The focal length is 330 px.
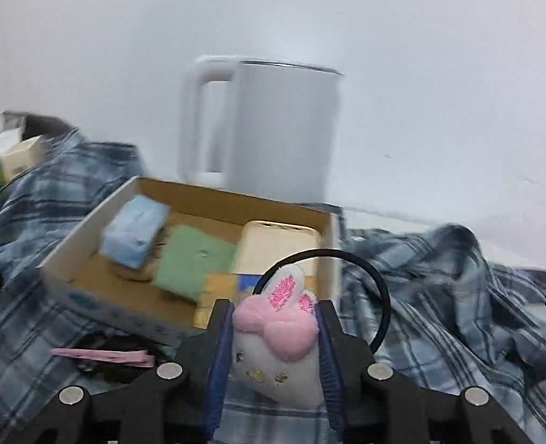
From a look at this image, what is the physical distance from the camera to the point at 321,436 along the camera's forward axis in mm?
179

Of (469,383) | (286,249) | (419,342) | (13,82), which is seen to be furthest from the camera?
(13,82)

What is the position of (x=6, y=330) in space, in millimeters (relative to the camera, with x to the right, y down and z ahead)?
(-210, 85, 185)

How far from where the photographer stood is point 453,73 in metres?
0.392

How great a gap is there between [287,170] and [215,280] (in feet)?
0.590

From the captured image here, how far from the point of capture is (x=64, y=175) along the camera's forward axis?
358mm

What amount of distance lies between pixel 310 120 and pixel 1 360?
384 mm

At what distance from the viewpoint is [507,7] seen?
319 millimetres

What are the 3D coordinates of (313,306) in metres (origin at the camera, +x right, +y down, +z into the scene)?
(0.014, 0.029, 0.110)

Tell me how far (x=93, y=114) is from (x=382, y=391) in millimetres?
618

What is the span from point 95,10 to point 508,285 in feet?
2.444

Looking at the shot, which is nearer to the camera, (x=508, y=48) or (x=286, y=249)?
(x=286, y=249)

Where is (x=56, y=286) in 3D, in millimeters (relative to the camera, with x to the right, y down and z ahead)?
(-178, 53, 225)

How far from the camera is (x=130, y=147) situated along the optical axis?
0.435 meters

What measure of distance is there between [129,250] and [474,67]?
502mm

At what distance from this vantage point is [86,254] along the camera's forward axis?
28.6 centimetres

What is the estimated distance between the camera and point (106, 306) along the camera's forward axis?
0.715 feet

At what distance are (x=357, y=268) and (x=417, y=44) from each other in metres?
0.329

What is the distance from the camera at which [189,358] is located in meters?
0.082

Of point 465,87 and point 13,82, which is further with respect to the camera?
point 13,82

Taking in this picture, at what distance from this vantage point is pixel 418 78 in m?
0.408

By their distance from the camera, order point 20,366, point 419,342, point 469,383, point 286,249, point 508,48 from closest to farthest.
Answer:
point 20,366
point 469,383
point 419,342
point 286,249
point 508,48

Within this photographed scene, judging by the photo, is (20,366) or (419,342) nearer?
(20,366)
